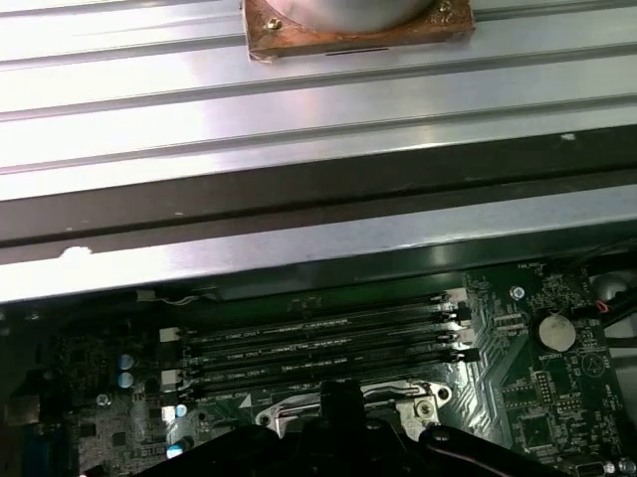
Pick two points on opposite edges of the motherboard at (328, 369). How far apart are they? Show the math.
Real size ≈ 29.9 cm
Opposite edges: (48, 375), (611, 363)
Size in pixels = √((611 − 48)² + (375 − 363)²) = 563 px
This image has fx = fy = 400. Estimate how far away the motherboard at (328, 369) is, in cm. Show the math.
Depth = focal length × real size ÷ size in pixels = 400 × 29.9 ÷ 563 = 21.2 cm
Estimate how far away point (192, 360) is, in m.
0.20
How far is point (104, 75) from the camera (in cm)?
26.5
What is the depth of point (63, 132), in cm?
25.7
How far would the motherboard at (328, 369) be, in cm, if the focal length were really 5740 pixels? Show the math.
Depth = focal length × real size ÷ size in pixels = 5740 × 29.9 ÷ 563 = 304.8 cm
